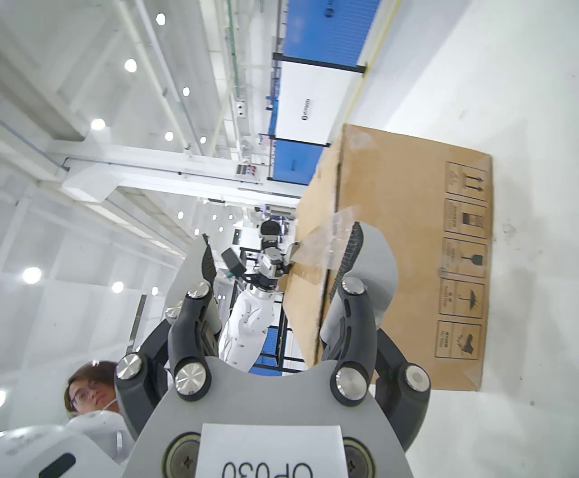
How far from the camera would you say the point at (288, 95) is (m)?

3.041 m

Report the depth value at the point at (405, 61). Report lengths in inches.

58.8 in

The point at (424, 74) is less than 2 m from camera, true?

yes

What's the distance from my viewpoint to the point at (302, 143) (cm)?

389.3 cm

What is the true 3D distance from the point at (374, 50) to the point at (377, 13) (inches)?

16.4 in

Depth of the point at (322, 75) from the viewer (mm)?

2692 mm

